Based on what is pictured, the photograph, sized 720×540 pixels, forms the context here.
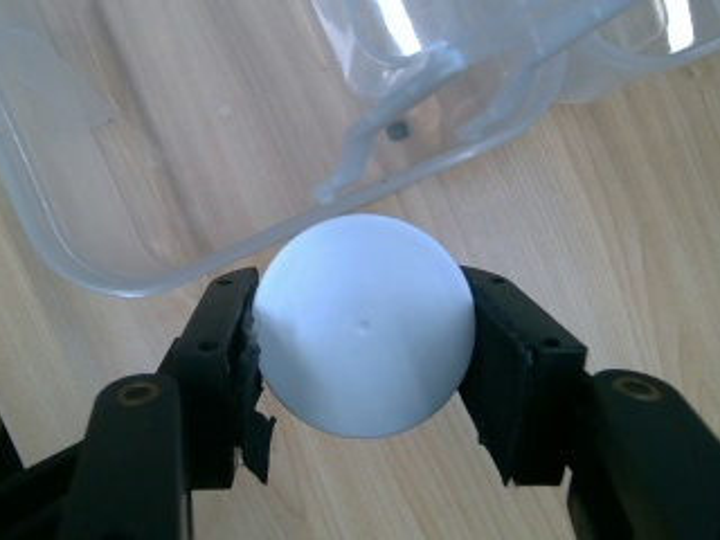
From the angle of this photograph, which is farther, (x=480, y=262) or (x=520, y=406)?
(x=480, y=262)

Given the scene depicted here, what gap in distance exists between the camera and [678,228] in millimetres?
293

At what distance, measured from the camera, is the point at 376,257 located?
86mm

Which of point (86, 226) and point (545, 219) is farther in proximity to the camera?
point (545, 219)

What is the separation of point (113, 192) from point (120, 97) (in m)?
0.049

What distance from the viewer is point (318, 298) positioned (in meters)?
0.085

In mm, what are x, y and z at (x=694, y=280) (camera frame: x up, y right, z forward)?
(-6, 188, 294)

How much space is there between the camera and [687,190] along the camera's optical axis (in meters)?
0.294

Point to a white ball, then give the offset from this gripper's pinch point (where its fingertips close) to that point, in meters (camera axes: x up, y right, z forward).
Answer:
[363,325], offset (-0.003, 0.002, -0.028)

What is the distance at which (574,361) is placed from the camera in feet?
0.236

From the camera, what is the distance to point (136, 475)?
0.169 ft

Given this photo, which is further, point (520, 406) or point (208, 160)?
point (208, 160)

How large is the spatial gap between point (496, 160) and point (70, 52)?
0.232m

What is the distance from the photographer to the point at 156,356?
24.4 cm

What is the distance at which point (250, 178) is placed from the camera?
252 millimetres

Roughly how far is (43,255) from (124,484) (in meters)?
0.225

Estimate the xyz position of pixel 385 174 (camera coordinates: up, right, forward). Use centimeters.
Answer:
(5.1, 1.3, 26.3)

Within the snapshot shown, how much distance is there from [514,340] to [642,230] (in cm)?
25.4
